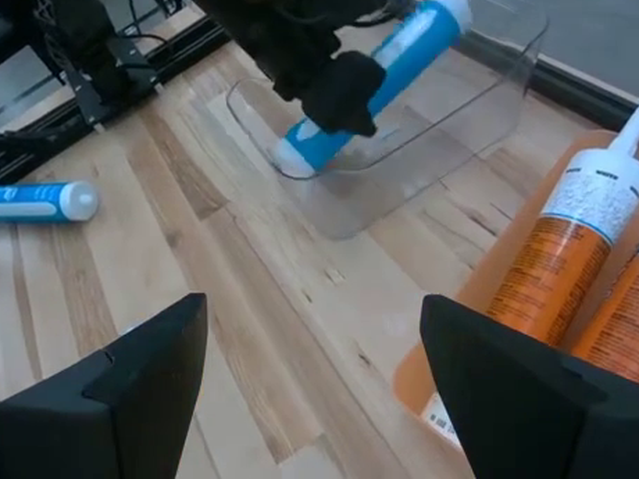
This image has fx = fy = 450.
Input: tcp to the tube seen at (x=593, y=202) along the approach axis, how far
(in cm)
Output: 17.9cm
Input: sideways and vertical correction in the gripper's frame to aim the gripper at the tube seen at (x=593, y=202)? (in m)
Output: right by 0.194m, down by 0.027m
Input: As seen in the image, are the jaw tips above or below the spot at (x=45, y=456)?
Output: above
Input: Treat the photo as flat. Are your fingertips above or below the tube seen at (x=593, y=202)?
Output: below
